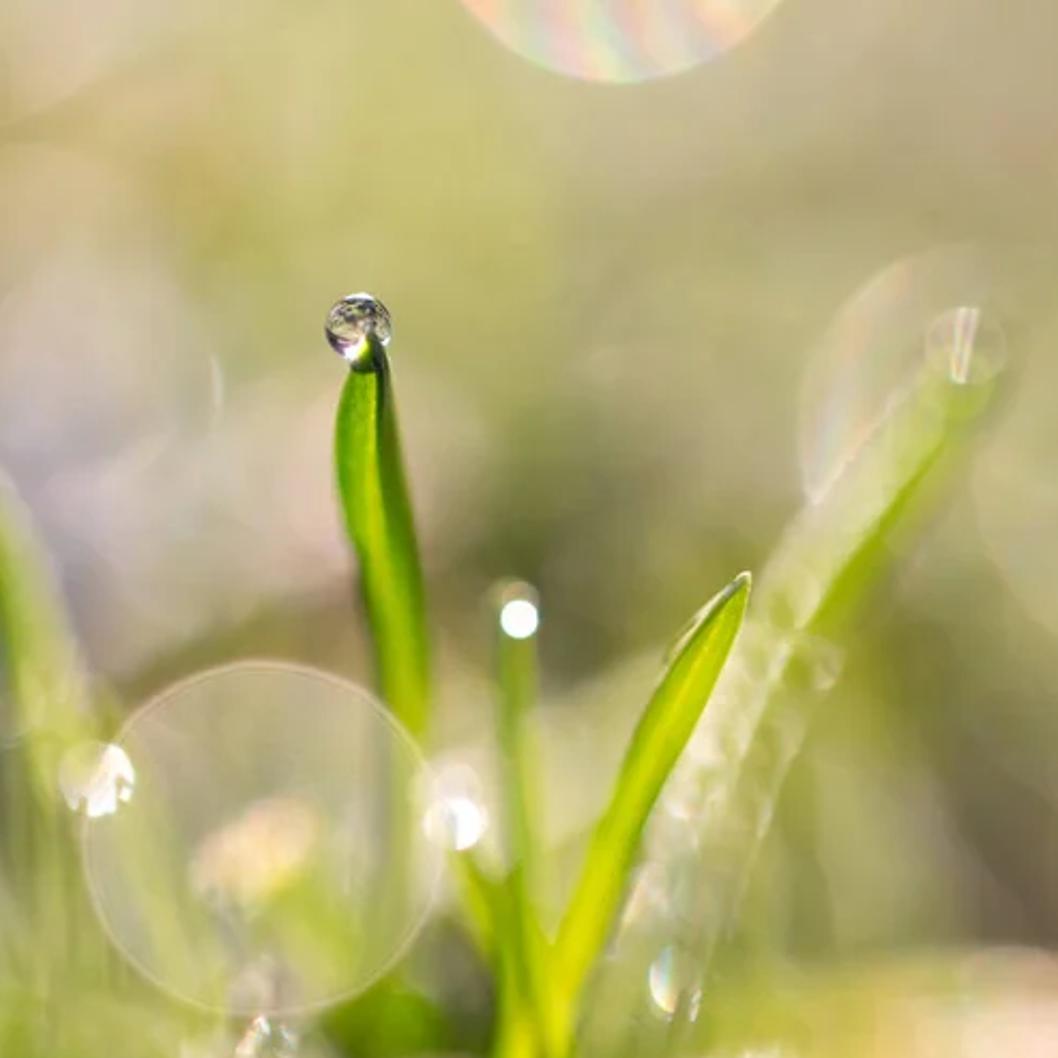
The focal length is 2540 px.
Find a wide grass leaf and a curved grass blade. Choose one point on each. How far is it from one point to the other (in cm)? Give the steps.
Wide grass leaf: pixel (642, 792), depth ≈ 7.7 cm
Curved grass blade: pixel (775, 692), depth ≈ 8.8 cm
Difference across the image ≈ 0.6 cm
Depth difference = 8.8 − 7.7 = 1.1 cm
Distance = √(difference across the image² + depth difference²) = √(0.6² + 1.1²) = 1.3 cm
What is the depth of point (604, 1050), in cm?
8.3
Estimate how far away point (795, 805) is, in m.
0.110
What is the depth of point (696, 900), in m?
0.085
